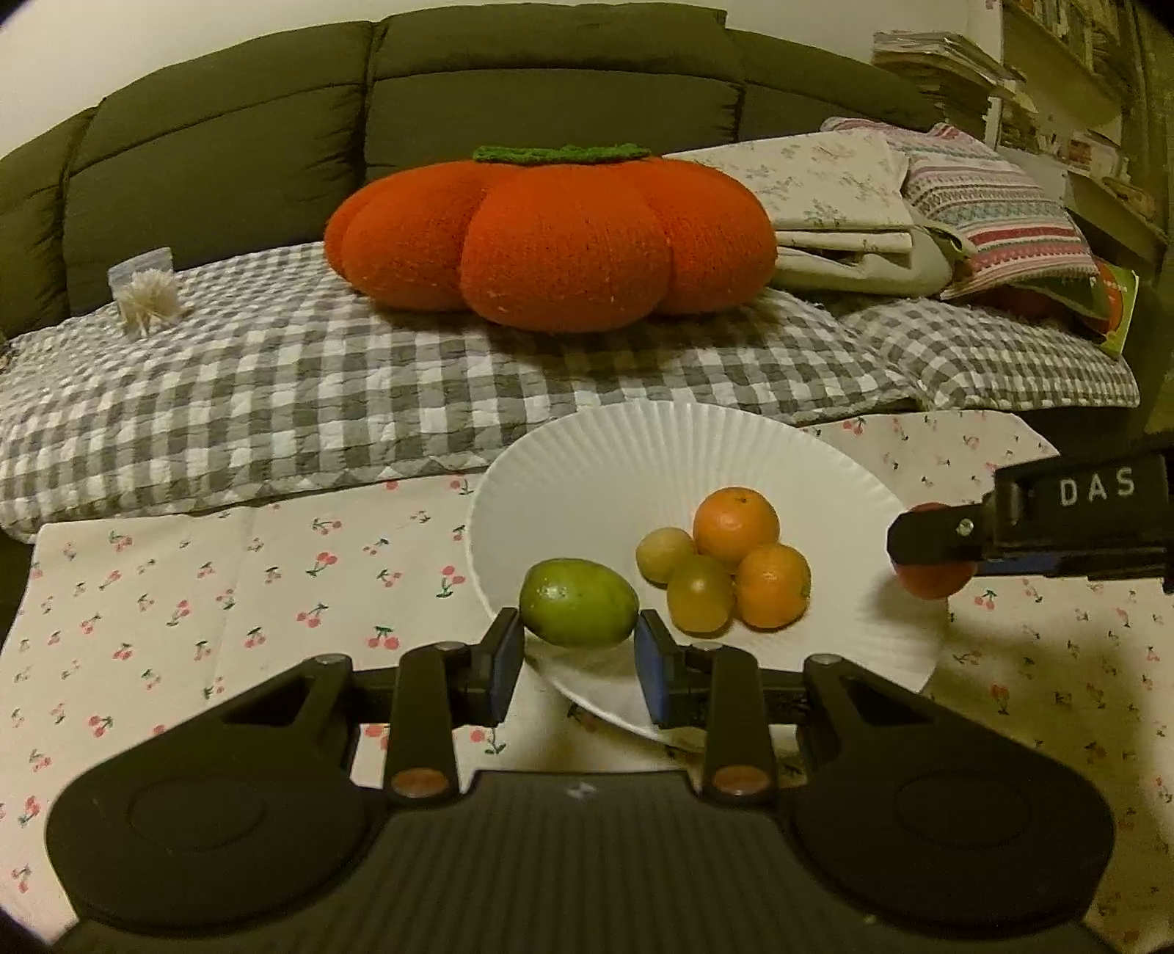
Which of the orange pumpkin-shaped cushion near 552,240 or the green fruit near 580,604 would be the wrong answer to 'which is bigger in real life?' Answer: The green fruit.
To look directly at the cherry-print cloth near 144,621, should a person sharing the camera's viewpoint turn left or right? Answer: Left.
If both sat the same distance from one lamp, which of the orange pumpkin-shaped cushion near 552,240 or the green fruit near 580,604 would cast the smaller shadow? Answer: The green fruit.
Would the centre of the photo get closer to the cherry-print cloth near 144,621 if the cherry-print cloth near 144,621 were nudged slightly rightward? Answer: Yes.
